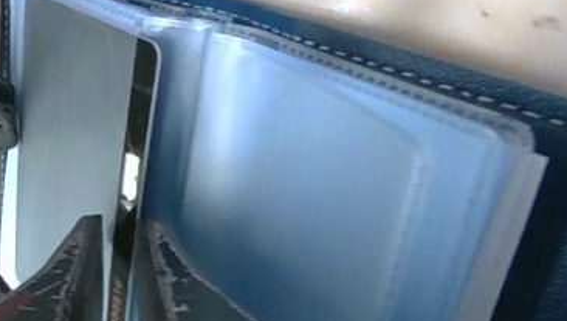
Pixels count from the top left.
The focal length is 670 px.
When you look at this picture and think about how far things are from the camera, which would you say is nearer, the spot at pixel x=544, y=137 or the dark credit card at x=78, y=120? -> The spot at pixel x=544, y=137.
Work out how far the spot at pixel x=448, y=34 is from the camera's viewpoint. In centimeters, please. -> 10.9 centimeters.
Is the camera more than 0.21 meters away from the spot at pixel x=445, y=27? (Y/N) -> N.
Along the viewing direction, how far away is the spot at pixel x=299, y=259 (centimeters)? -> 12.4 centimeters.
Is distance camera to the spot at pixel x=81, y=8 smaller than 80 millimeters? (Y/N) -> N.
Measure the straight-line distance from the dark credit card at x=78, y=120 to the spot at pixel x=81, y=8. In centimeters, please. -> 2.6 centimeters.
